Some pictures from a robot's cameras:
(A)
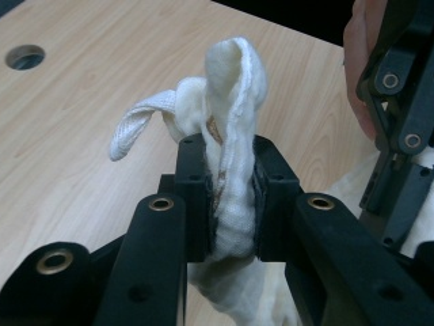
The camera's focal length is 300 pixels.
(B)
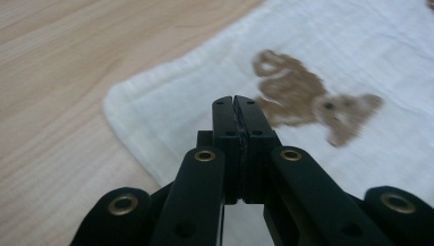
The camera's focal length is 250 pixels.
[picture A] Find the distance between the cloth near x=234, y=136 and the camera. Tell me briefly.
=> The depth is 3.7 inches.
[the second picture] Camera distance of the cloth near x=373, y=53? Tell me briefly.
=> I'd estimate 6.5 inches.
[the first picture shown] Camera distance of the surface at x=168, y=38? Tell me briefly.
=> Approximately 16.6 inches.
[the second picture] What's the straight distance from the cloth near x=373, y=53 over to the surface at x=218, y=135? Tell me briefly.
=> The distance is about 5.7 inches.
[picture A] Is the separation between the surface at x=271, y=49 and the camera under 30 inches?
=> Yes
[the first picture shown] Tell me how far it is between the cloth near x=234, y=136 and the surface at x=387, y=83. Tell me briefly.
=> I get 2.7 inches.
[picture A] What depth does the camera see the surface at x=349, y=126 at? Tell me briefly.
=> Depth: 14.8 inches.
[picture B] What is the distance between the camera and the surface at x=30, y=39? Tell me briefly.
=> Maybe 6.3 inches.
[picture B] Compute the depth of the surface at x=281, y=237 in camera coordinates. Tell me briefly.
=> It's 2.8 inches away.
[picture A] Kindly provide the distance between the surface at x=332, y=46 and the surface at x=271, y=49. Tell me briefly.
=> 3.9 inches or so.
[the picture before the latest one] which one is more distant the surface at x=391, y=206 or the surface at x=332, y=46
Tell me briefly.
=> The surface at x=332, y=46, it's more distant.
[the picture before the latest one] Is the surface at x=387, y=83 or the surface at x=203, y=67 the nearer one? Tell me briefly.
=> The surface at x=387, y=83, I think.
